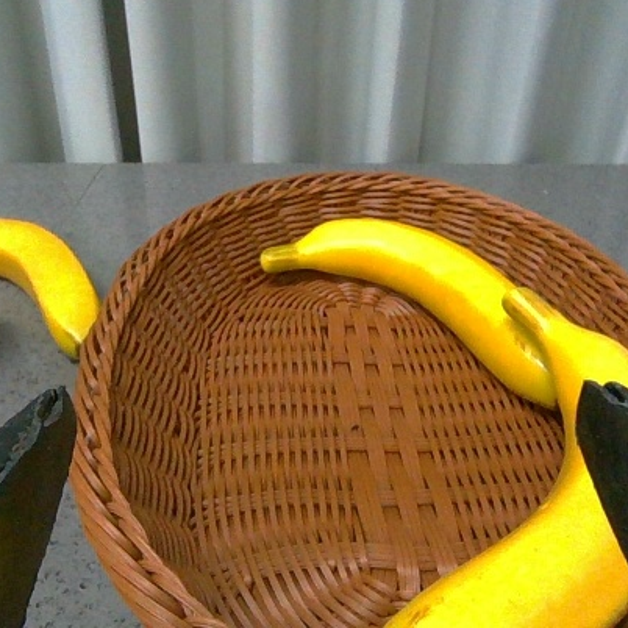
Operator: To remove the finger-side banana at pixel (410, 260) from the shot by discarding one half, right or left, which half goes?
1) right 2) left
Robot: 1
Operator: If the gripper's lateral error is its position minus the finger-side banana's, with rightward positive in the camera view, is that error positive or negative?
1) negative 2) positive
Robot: 1
